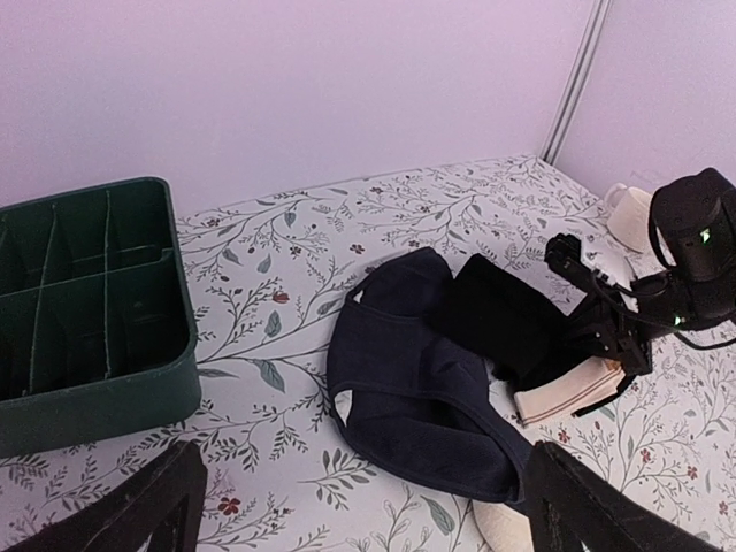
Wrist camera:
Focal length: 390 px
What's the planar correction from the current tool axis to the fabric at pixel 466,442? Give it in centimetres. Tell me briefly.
It's 6.8 centimetres right and 12.1 centimetres down.
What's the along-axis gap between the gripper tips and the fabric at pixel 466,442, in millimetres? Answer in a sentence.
Counting only the direction the gripper points, the fabric at pixel 466,442 is ahead of the jaw tips by 106 millimetres.
